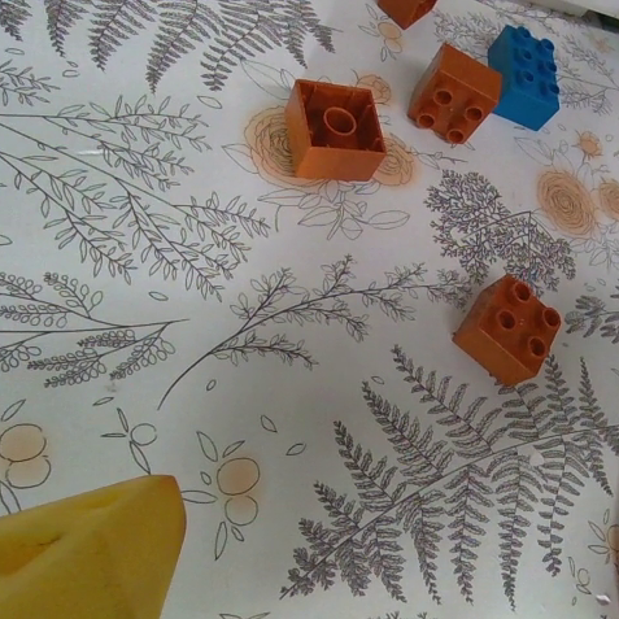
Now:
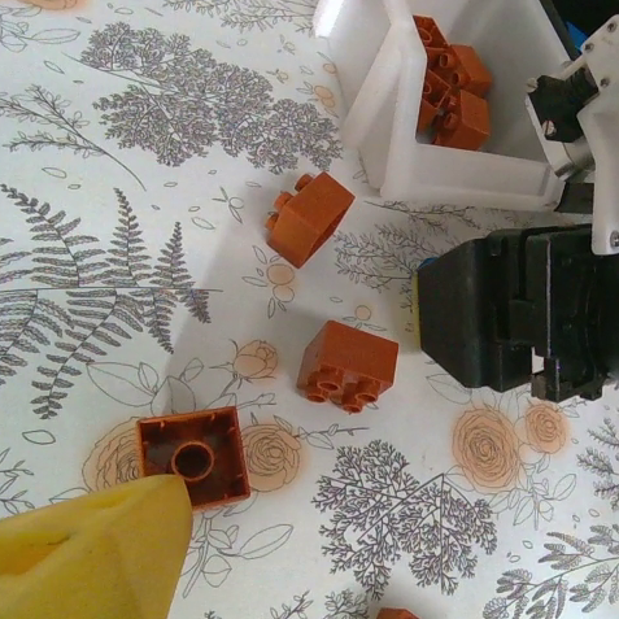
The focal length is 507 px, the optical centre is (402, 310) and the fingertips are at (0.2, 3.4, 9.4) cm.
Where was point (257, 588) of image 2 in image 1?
[383, 250]
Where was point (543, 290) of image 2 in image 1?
out of view
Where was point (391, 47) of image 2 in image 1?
out of view
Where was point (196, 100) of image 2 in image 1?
out of view
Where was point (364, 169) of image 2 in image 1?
out of view
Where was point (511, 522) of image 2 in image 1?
[588, 262]
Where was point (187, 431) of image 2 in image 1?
[334, 99]
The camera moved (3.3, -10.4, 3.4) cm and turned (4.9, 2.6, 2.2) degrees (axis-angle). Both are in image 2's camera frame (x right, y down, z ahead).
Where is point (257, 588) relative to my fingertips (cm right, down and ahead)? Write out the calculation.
Match in image 1: (383, 250)
Lens distortion: small
With the camera's turn undone = (383, 250) rotated by (-4.9, -2.6, -2.2) degrees = (359, 295)
Parallax in y = 295 − 588 = -293 px
Pixels from centre = 295 − 310 = -15 px
Depth = (focal length × move down − pixels from centre × move ahead) ÷ parallax = (507 × (-10.4) − (-15) × 3.4) ÷ (-293) = (-5272.8 − (-51)) ÷ (-293) = -5221.8 ÷ (-293) = 17.8 cm
Right of the camera ≈ -5.2 cm
Down from the camera ≈ 9.9 cm
Offset = (right, down, depth) − fingertips = (-5.2, 9.9, 17.8) − (0.2, 3.4, 9.4) = (-5.4, 6.5, 8.4) cm
Would the fingertips close on that exact spot? no
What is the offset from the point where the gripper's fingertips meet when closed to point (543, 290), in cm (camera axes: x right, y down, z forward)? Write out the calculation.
Match in image 1: out of view, so can't triangulate
Depth ≈ 17.0 cm
Right of the camera = (x − centre x) × depth ÷ focal length = (543 − 402) × 17.0 ÷ 507 = 4.7 cm
Down from the camera = (y − centre y) × depth ÷ focal length = (290 − 310) × 17.0 ÷ 507 = -0.7 cm
Offset = (right, down, depth) − fingertips = (4.7, -0.7, 17.0) − (0.2, 3.4, 9.4) = (4.5, -4.1, 7.6) cm
Would the fingertips close on that exact spot? no
